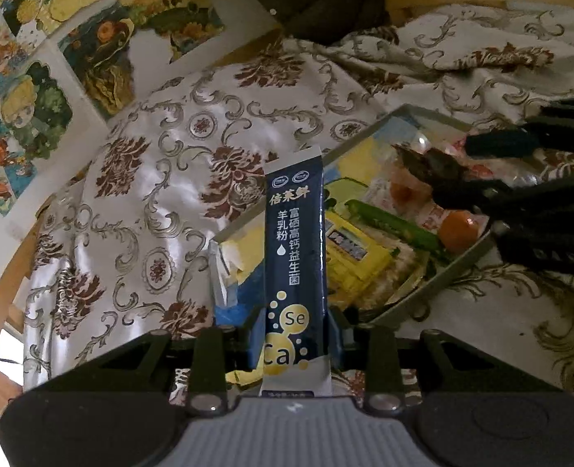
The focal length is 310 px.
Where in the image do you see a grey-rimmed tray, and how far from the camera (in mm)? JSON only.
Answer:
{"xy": [436, 289], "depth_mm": 224}

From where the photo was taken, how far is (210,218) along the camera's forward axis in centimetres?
47.8

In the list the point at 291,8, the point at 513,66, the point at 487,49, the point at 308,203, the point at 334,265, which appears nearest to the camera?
the point at 308,203

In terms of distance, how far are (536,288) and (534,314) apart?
0.076 ft

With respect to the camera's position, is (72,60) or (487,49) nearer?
(487,49)

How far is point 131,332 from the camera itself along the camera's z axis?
35.7cm

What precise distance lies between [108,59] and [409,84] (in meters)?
0.930

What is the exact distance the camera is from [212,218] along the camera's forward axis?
0.478m

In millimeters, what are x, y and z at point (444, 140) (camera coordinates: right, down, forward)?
(207, -124, 351)

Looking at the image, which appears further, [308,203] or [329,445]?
[308,203]

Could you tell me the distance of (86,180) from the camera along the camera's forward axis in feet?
1.996

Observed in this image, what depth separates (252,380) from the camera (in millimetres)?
222

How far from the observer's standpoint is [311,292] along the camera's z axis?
0.153m

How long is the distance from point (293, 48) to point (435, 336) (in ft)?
2.707

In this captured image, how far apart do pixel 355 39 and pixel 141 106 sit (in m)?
0.533

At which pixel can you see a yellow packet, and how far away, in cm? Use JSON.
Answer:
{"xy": [354, 254], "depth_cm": 26.1}

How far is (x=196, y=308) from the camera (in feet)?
1.130

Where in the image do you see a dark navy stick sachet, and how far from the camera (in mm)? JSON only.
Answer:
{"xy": [294, 237], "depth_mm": 172}

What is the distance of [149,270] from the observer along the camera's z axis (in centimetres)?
44.7

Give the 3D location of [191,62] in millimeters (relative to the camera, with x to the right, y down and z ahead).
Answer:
(-334, -591, 901)

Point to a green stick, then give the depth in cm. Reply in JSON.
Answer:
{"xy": [391, 225], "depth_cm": 28.6}
